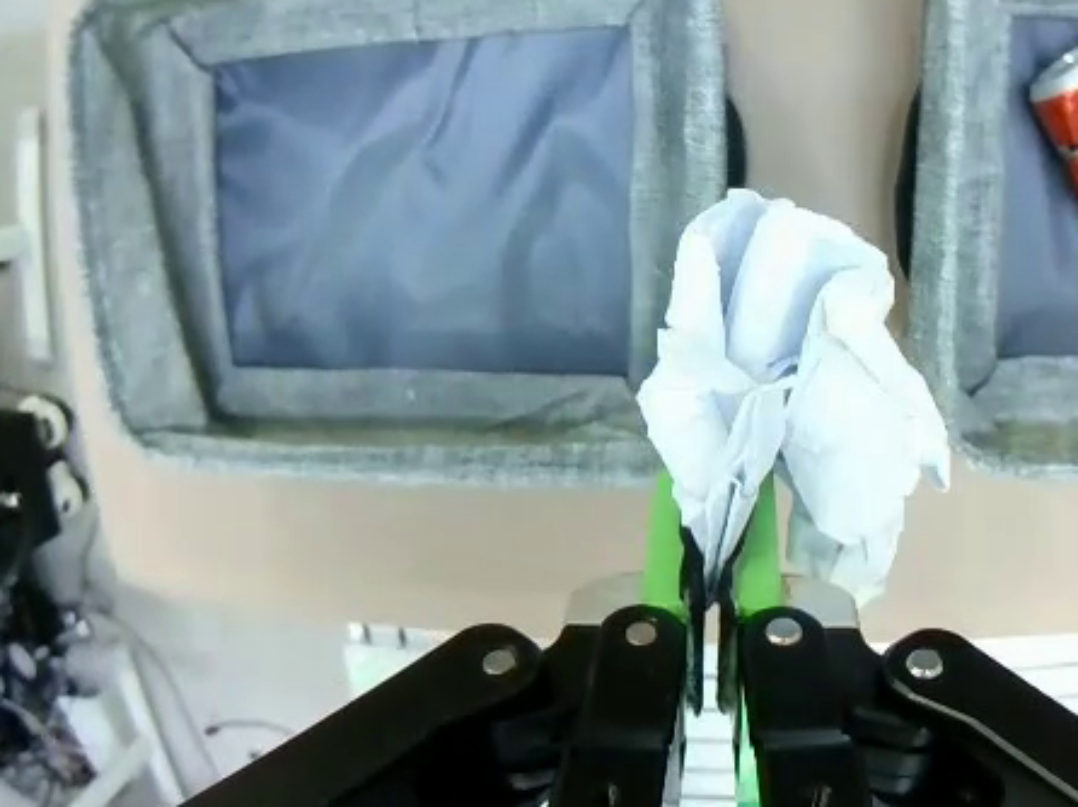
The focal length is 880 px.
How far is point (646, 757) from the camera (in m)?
0.087
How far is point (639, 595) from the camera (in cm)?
12.6
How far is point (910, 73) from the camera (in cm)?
36.9
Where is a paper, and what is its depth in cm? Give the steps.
Location: (784, 370)
Endpoints: (718, 205), (853, 592)
Size in pixels = sqrt((853 - 718)^2 + (592 - 205)^2) = 410 px
Actual size: about 7.0 cm
Distance = focal length * actual size / size in pixels = 880 * 7.0 / 410 = 15.0 cm
